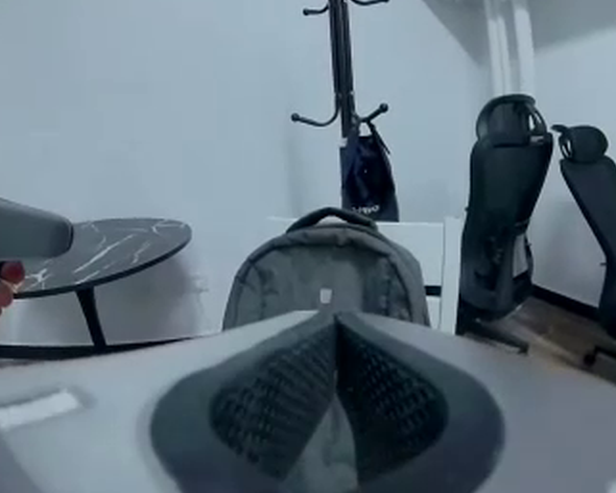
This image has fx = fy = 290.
The spot at pixel <263, 116> appears at a camera distance of 128.4 centimeters.
Seen from the camera, of the spot at pixel <474, 242> and the spot at pixel <288, 39> the further one is the spot at pixel <288, 39>.
Of the spot at pixel <242, 273> and the spot at pixel <189, 167>, the camera is closer to the spot at pixel <242, 273>.
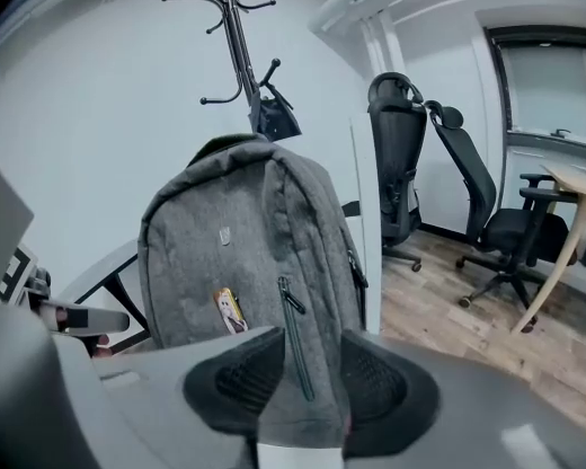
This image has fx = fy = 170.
The spot at pixel <271, 214> appears at a camera distance of 17.7 centimeters.
Seen from the camera, of the spot at pixel <298, 177> and the spot at pixel <366, 121> the further one is the spot at pixel <366, 121>.
Of the spot at pixel <249, 250> and the spot at pixel <308, 140>, the camera is closer to the spot at pixel <249, 250>.
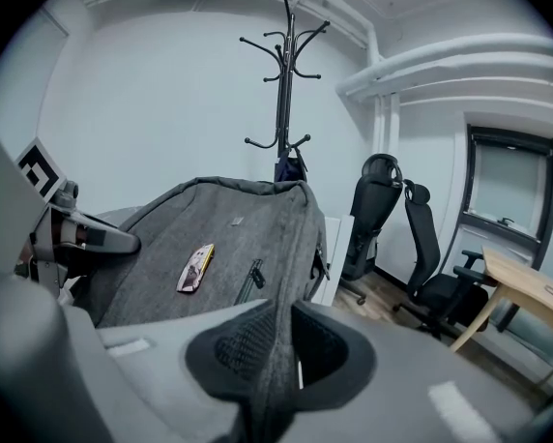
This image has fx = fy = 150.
The spot at pixel <196, 256> appears at a camera distance of 16.3 centimeters.
Seen from the camera, of the spot at pixel <223, 303> and the spot at pixel <334, 152> the further one is the spot at pixel <334, 152>.
Of the spot at pixel <338, 131> and the spot at pixel <261, 189>, the camera is closer to the spot at pixel <261, 189>.
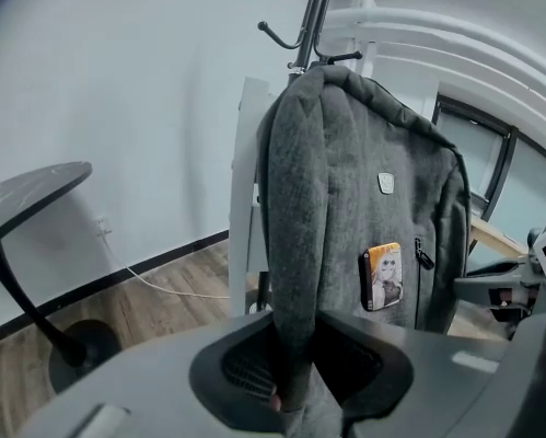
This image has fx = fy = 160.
The spot at pixel <163, 320> appears at a camera distance of 69.1 centimeters.
Seen from the camera, of the spot at pixel <176, 124> and the spot at pixel <390, 208> the further one is the spot at pixel <176, 124>.
Of the spot at pixel <220, 175> and the spot at pixel <185, 182>, the camera is closer to the spot at pixel <185, 182>.
